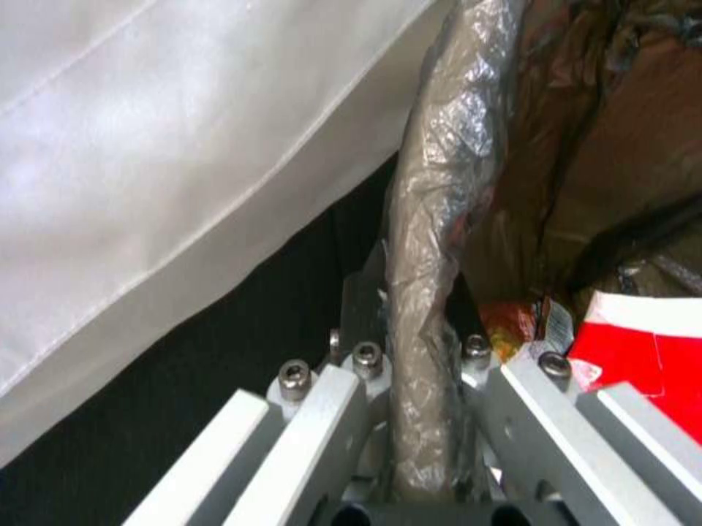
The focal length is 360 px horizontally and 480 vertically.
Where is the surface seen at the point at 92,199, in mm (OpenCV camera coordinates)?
(-62, -12, 84)

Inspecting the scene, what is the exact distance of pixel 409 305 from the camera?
0.08m

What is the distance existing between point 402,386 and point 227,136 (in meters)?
0.07

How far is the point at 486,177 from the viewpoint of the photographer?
3.52 inches

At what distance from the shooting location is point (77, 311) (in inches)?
4.01

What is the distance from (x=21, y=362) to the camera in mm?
101

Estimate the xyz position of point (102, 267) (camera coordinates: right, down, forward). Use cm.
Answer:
(-6.9, 0.0, 9.7)

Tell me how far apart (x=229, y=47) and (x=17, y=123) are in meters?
0.04

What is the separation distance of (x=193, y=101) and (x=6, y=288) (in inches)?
2.36

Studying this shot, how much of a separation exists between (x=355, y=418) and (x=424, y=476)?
0.69 inches

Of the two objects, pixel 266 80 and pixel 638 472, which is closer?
pixel 638 472

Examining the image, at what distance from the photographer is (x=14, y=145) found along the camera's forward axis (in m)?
0.07

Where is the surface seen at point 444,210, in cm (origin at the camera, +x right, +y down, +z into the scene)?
(2.3, -1.0, 8.5)

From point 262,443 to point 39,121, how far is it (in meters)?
0.07

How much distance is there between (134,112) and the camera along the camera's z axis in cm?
7.8

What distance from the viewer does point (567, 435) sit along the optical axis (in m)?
0.07

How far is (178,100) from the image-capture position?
0.268 feet

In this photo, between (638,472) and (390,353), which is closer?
(638,472)

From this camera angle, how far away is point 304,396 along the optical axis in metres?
0.09

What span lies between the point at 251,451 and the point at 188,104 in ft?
0.20
